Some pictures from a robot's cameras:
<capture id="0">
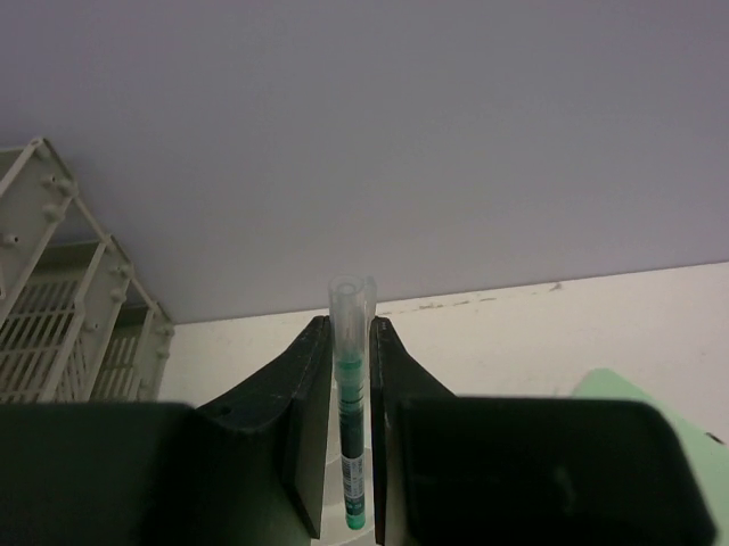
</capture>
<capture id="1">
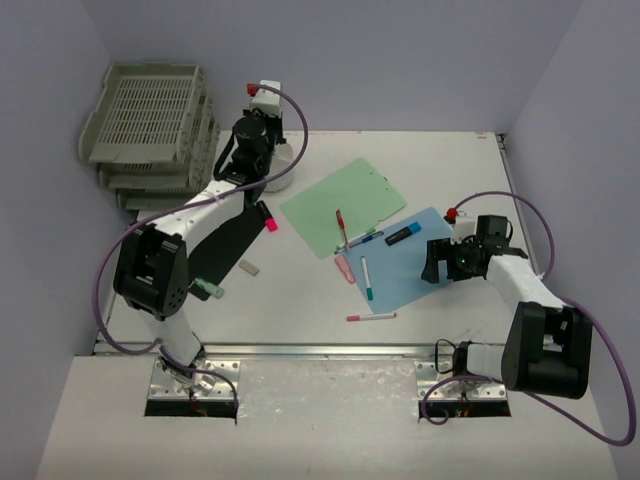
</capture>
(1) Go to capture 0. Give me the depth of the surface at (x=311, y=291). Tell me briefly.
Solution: Close to 50.4 cm.
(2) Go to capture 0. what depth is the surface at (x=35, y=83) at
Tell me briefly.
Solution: Around 31.5 cm.
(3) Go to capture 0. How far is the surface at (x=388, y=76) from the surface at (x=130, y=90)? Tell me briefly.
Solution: 19.2 cm or so.
